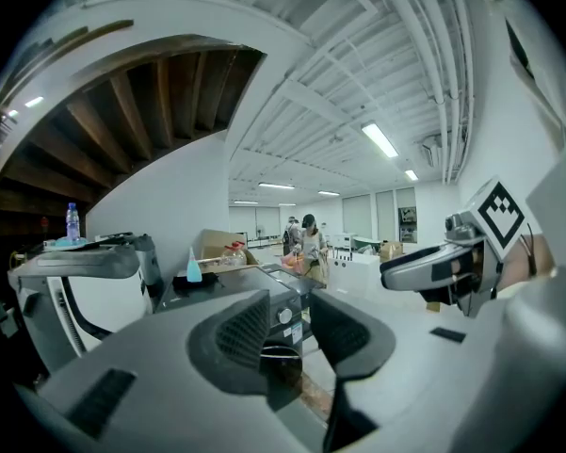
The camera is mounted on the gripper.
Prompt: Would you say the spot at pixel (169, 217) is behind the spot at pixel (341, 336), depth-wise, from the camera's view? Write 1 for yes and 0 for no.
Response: 1

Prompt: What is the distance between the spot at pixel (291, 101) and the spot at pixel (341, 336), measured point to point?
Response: 2.07 m

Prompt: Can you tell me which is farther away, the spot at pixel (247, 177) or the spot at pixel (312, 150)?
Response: the spot at pixel (247, 177)

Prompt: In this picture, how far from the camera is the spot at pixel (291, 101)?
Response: 1.39 m

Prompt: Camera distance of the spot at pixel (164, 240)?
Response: 1.38 m

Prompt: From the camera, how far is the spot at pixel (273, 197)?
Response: 5.88 m

